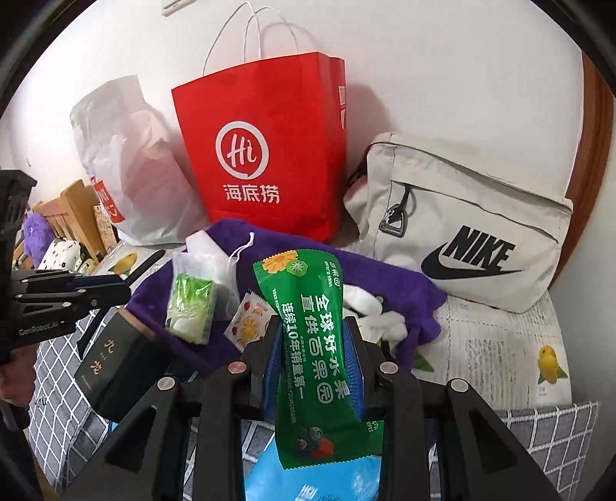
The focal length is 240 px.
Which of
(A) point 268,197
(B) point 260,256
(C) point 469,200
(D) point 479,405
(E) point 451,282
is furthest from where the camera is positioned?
(B) point 260,256

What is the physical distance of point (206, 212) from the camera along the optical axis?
1.358ft

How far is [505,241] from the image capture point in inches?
8.36

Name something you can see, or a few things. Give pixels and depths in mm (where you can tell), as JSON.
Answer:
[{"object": "green snack packet", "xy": [312, 339], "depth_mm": 113}, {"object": "beige Nike bag", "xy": [469, 227], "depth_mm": 225}, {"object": "dark green box", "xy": [115, 366]}]

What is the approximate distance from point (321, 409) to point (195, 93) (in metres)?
0.36

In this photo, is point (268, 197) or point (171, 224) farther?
point (171, 224)

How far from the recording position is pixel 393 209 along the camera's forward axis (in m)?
0.27

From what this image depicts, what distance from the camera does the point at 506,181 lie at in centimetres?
20.2

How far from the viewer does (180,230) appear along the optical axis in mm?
378

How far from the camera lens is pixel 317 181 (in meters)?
0.28

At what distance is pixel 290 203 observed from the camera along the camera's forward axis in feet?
1.03

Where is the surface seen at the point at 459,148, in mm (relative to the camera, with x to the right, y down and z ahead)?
(181, -140, 227)

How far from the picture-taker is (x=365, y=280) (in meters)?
0.29

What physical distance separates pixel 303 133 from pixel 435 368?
0.30 m

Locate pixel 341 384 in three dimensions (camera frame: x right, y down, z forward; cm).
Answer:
(1.4, 6.0, 10.5)

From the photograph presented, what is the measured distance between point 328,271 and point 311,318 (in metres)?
0.03

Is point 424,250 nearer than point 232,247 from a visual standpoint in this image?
Yes

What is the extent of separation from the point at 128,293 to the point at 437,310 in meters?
0.33
